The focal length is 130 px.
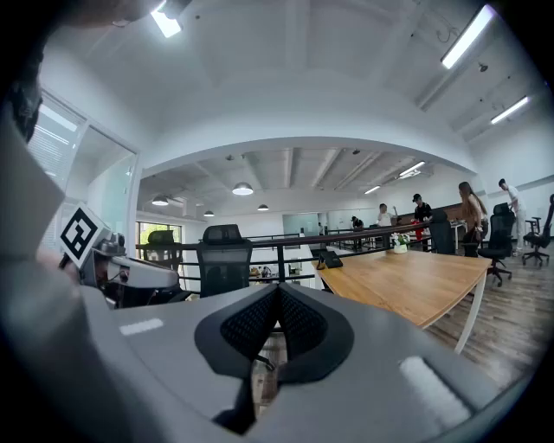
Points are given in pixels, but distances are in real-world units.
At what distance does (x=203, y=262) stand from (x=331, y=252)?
112.5 cm

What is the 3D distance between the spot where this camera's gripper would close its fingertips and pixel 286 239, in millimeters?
1172

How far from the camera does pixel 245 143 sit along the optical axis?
1.413m

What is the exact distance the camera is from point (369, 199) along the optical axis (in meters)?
6.235

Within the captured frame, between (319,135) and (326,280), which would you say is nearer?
(326,280)

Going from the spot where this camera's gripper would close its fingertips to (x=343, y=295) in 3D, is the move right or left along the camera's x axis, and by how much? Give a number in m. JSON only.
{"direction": "right", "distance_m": 0.284}

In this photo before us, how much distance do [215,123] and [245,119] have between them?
0.419 m

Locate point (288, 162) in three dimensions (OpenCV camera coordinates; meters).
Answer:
(0.355, -2.081, 4.625)

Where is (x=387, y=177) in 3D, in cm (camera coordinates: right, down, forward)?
(470.8, -175.6, 459.2)

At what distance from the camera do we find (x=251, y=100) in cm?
143.5

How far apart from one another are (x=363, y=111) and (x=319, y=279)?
2341 millimetres

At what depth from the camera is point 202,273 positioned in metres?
1.014

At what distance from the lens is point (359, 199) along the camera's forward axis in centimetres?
630.7

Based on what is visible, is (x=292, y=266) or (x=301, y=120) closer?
(x=301, y=120)

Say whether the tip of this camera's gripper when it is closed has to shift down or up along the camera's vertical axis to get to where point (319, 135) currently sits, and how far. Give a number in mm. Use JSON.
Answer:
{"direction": "up", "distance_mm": 1036}

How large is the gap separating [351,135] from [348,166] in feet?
13.476

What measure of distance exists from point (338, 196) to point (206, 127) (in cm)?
644.9

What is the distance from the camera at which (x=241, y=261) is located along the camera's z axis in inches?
42.47

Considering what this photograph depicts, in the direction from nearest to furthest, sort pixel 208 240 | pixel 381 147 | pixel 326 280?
1. pixel 326 280
2. pixel 208 240
3. pixel 381 147

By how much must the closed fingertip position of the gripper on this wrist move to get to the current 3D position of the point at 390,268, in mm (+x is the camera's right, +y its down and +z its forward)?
(732, 276, 556)

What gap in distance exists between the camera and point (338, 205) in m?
6.361

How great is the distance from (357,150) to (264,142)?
2513 mm

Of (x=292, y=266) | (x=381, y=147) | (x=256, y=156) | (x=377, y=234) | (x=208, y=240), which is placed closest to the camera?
(x=208, y=240)

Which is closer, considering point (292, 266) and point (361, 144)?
point (361, 144)

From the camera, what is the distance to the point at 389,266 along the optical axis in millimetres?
712

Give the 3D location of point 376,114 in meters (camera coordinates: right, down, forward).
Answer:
(1.505, -1.595, 1.402)

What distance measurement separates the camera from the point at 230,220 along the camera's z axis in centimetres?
646.7
